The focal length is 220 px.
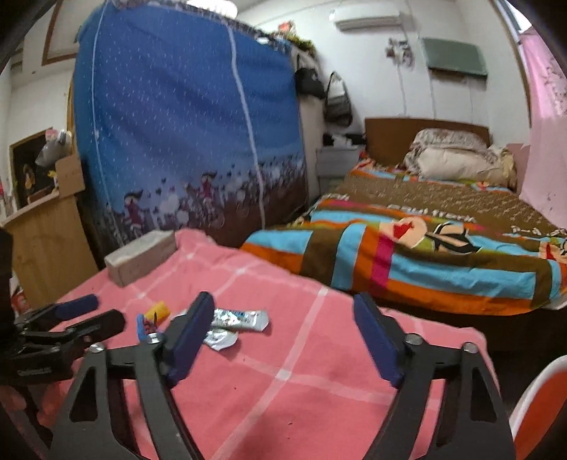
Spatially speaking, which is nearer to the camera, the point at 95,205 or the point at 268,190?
the point at 95,205

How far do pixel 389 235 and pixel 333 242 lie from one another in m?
0.131

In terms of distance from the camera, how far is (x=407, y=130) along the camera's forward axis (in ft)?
5.643

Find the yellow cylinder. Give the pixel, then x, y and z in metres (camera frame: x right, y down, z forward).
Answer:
[160, 311], at (-0.126, 0.079, 0.192)

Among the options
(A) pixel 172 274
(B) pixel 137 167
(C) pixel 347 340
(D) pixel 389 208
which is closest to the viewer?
(C) pixel 347 340

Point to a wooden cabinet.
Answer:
[46,248]

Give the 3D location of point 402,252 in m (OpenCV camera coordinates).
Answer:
(0.261, 0.035, 0.417)

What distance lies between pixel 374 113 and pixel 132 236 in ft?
7.819

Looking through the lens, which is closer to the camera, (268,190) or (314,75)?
(268,190)

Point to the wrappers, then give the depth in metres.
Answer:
[237, 318], 0.187 metres

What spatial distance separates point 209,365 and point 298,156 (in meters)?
1.623

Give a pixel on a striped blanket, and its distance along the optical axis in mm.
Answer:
[425,248], 406 mm

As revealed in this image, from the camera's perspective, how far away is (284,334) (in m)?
0.174

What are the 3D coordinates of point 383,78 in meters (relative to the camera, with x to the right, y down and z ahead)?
(1.088, -1.682, 1.675)

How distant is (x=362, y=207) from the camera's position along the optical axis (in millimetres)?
761

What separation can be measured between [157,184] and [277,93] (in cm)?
105.6

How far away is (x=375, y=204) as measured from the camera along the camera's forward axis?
2.761ft

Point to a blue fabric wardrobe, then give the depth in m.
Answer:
(184, 124), 0.754 m

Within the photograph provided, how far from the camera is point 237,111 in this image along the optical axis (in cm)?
98.4

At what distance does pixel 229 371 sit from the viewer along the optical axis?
0.463 ft

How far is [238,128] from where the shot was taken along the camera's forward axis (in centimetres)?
100.5

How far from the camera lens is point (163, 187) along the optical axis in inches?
29.01
